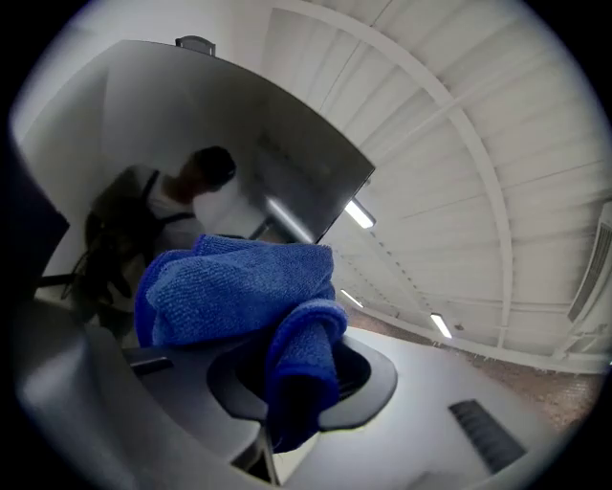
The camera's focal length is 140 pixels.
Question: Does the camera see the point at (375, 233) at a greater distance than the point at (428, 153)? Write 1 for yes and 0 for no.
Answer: 1

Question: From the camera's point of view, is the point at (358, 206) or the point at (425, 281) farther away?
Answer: The point at (425, 281)

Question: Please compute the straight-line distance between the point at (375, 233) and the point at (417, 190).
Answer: Roughly 95 cm

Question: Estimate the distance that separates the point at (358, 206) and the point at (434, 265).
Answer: Roughly 144 cm

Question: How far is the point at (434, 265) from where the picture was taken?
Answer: Roughly 157 cm

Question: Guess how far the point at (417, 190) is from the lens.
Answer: Roughly 109 cm

